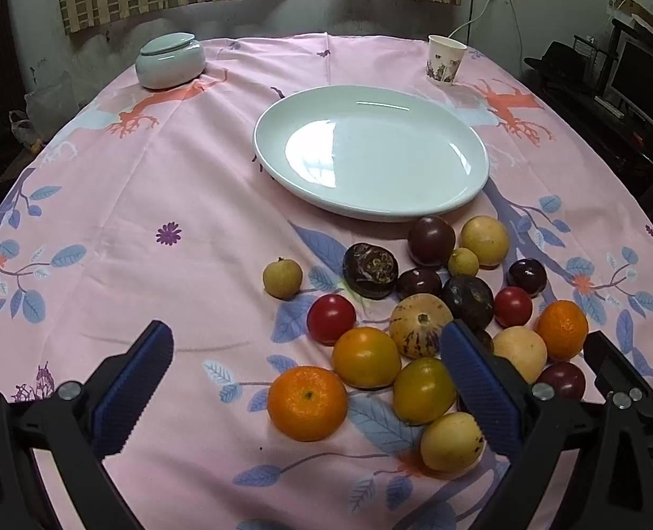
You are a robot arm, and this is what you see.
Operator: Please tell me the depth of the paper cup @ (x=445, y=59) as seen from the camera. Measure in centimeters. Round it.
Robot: around 45 centimeters
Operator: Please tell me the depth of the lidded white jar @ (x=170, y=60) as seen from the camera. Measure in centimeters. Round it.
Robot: around 44 centimeters
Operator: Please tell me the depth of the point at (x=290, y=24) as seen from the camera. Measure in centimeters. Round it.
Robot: around 96 centimeters
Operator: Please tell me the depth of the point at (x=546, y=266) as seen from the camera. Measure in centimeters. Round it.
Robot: around 26 centimeters
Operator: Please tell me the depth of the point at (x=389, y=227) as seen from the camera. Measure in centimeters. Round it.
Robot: around 28 centimeters
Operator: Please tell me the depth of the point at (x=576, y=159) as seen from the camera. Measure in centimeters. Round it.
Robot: around 36 centimeters
